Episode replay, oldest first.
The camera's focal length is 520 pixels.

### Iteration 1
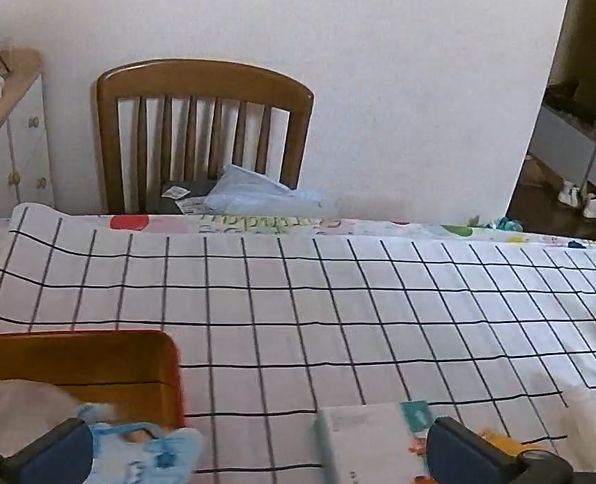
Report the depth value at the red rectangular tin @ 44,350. 32 centimetres
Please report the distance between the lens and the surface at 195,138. 113 centimetres

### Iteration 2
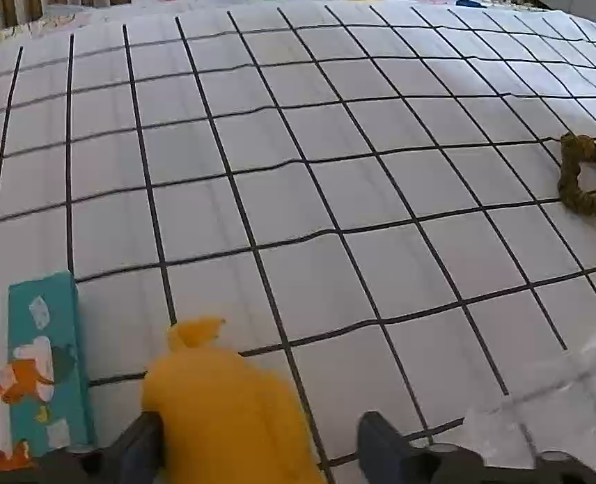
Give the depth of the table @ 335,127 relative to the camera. 28 centimetres

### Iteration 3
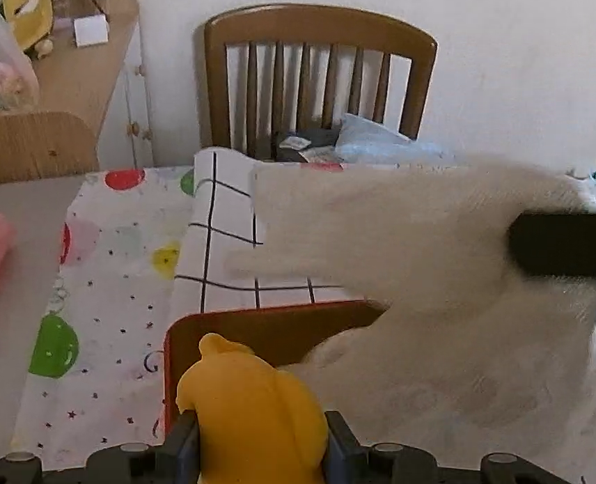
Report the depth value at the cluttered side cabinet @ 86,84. 62 centimetres
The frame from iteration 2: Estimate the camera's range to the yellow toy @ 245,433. 13 centimetres
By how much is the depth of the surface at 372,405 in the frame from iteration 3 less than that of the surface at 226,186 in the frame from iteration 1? 85 centimetres

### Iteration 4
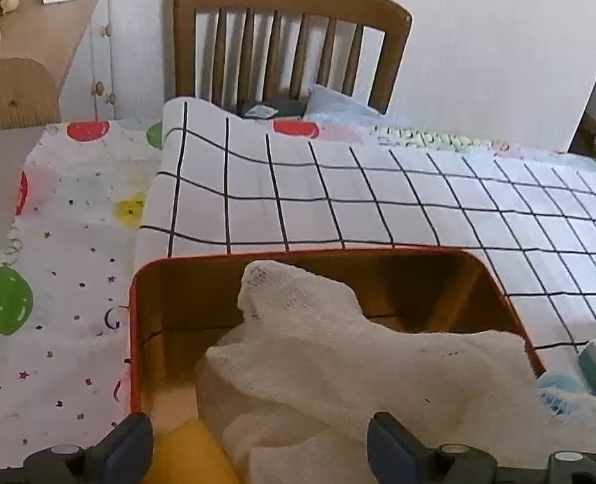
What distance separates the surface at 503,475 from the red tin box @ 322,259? 18 centimetres
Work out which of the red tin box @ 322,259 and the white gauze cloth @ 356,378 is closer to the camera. the white gauze cloth

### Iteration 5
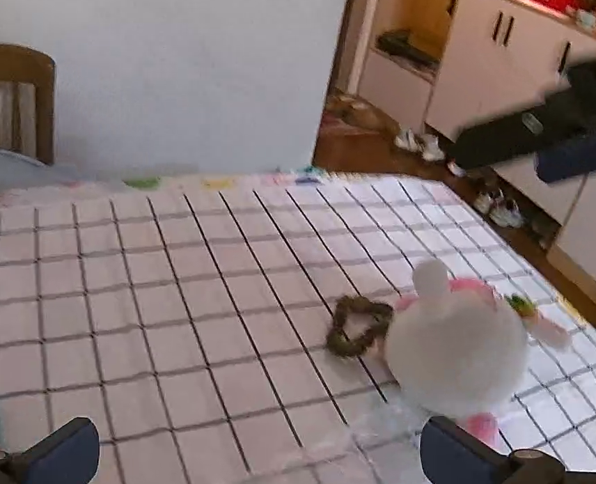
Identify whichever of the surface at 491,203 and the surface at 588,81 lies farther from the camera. the surface at 491,203
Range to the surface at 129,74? 112 centimetres
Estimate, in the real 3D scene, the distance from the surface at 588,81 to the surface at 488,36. 246 centimetres
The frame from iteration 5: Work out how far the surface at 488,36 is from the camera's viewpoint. 224 centimetres
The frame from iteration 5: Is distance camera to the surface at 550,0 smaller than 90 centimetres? no
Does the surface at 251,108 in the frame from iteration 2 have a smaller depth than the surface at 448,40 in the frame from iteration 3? yes
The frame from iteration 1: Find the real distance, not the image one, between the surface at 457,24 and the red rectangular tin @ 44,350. 120 centimetres
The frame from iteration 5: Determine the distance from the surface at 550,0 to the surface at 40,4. 203 centimetres
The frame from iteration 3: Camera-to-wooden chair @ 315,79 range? 107 centimetres
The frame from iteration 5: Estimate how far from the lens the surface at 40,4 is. 92 centimetres
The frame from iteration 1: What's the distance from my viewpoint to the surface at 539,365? 45 centimetres
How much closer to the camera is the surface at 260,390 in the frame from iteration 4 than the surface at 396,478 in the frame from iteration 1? 13 centimetres
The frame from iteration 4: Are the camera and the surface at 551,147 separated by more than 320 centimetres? no
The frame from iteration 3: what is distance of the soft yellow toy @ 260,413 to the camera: 12 centimetres
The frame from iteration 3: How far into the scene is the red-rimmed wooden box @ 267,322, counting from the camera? 28 centimetres
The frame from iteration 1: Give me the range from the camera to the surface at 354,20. 112 centimetres
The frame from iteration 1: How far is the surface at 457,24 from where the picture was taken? 117 centimetres
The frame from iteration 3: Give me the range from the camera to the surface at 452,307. 15 centimetres
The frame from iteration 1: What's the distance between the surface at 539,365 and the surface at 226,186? 71 centimetres
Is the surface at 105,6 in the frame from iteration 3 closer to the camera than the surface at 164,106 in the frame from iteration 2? no
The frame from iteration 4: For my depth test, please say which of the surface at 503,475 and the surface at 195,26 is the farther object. the surface at 195,26
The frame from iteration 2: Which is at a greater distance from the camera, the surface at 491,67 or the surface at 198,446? the surface at 491,67
